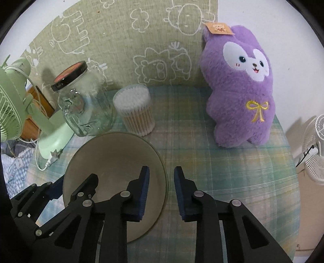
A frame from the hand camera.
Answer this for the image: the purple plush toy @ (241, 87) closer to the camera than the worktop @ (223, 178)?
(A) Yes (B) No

A

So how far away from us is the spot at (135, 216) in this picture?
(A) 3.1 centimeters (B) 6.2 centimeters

B

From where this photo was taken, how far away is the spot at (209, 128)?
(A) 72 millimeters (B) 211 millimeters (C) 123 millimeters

B

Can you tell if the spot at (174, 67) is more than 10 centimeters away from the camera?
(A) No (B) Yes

B

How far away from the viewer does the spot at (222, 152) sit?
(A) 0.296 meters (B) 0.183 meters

B

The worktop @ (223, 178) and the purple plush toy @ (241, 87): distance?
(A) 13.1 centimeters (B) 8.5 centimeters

A

